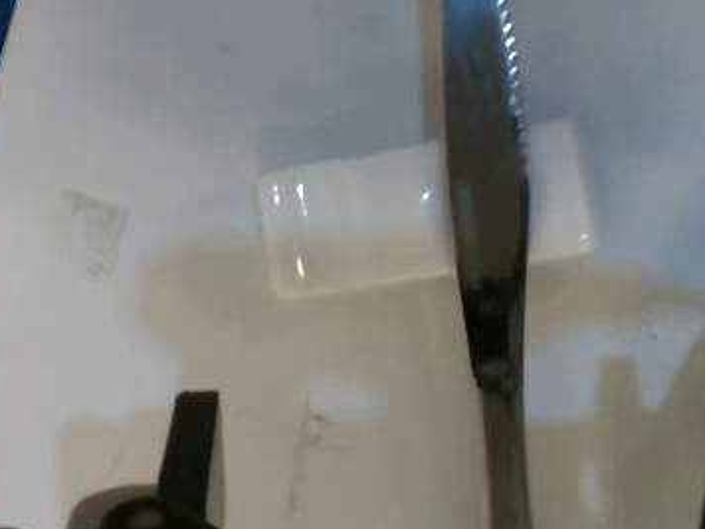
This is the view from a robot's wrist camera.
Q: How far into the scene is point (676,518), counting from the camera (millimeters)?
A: ~272 mm
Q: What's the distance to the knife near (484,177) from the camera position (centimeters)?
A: ~26.2 cm
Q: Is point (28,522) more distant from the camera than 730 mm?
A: nope
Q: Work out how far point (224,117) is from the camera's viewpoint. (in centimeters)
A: ~29.3 cm
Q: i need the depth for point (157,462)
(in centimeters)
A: ~29.5 cm
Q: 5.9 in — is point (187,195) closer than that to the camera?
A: nope
